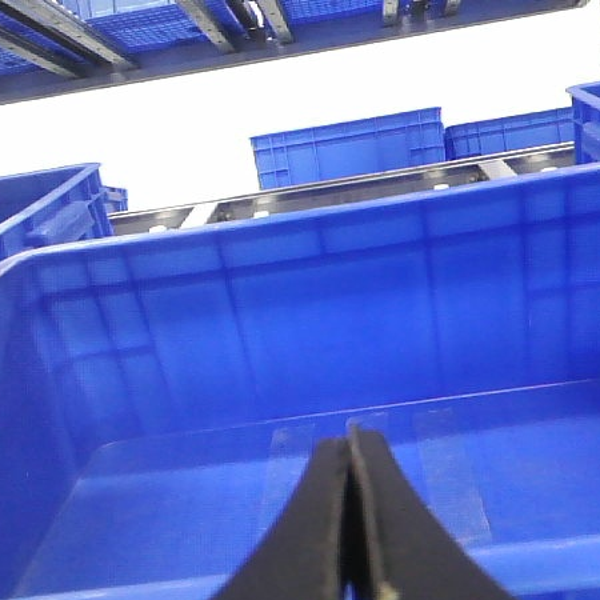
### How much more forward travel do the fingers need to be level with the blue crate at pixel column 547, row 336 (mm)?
317mm.

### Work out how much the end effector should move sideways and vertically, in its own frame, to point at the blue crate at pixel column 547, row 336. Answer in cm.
It's 14.3cm to the right and 10.8cm down.

